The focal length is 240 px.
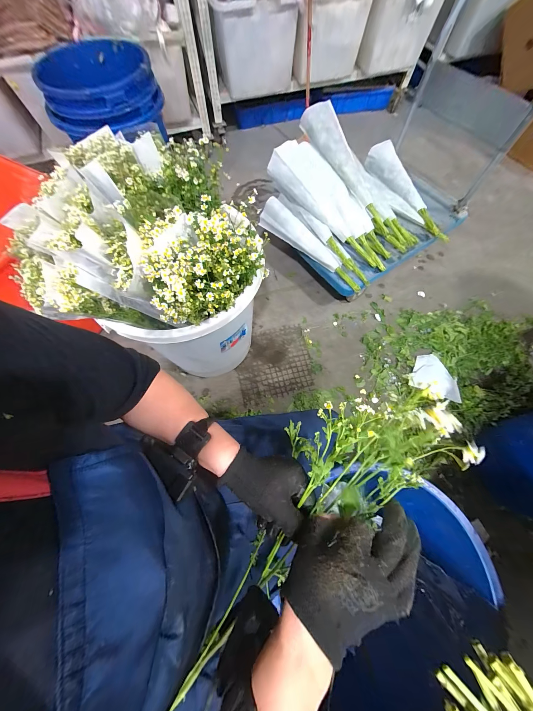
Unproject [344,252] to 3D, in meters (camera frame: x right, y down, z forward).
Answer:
(0.369, -0.486, 1.135)

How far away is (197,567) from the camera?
10.68 inches

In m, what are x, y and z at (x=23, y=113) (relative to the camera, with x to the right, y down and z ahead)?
(-1.338, -1.336, 1.321)

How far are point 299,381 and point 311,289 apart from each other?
54.0 cm

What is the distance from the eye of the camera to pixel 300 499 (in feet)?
0.973

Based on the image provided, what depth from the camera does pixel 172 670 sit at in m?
0.223

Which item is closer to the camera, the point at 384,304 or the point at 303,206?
the point at 303,206

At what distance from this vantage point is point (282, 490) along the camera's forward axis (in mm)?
287

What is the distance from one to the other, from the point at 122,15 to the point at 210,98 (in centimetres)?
75.3

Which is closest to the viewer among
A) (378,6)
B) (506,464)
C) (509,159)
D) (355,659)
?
(355,659)

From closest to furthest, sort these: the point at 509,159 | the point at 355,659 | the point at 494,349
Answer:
the point at 355,659, the point at 494,349, the point at 509,159

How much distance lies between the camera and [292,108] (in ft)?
6.297

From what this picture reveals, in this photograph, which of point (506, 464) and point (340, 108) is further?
point (340, 108)

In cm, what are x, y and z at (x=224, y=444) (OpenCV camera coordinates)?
(-5.4, 11.3, 30.6)

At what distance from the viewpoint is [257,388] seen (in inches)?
45.11

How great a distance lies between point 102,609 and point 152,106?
1.595m

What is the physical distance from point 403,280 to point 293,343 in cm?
77.5

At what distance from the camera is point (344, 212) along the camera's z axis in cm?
117.4

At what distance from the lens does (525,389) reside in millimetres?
1119

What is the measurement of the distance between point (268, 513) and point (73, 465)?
20.8 cm

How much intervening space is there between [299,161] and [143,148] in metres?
0.832

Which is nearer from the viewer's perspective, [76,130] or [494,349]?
[76,130]

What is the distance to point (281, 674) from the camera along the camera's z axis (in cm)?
19.2
